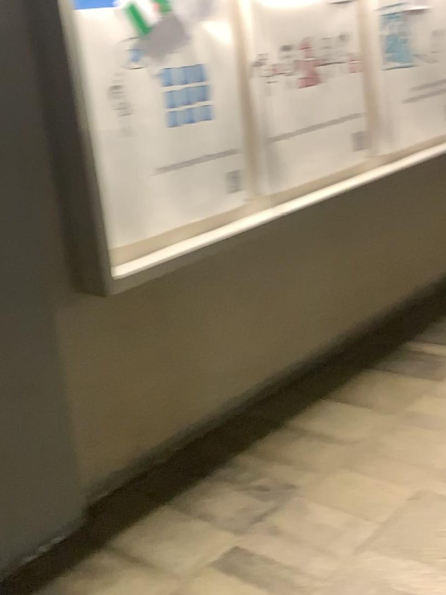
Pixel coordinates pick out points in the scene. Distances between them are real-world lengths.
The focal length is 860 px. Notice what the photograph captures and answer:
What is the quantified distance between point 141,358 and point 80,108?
0.96m

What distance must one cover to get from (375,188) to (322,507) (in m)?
1.69

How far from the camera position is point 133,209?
120 inches

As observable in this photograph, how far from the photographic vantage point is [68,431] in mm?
2786

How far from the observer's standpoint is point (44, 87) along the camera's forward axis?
2535 millimetres

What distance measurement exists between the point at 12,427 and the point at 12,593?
47cm

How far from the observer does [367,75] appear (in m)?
3.87

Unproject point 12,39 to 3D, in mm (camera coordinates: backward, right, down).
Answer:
(-2370, -599, -732)

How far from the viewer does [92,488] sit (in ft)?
9.78

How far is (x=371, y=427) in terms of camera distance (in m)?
3.33

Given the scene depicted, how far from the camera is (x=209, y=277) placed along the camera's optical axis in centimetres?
332

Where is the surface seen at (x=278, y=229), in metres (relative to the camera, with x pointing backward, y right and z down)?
(-3.57, 0.23, -0.28)

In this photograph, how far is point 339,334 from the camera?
3.99m

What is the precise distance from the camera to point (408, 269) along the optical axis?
14.2ft

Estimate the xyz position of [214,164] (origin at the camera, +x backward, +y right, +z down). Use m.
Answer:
(-3.26, -0.03, -0.50)

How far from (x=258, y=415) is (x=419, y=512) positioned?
883mm
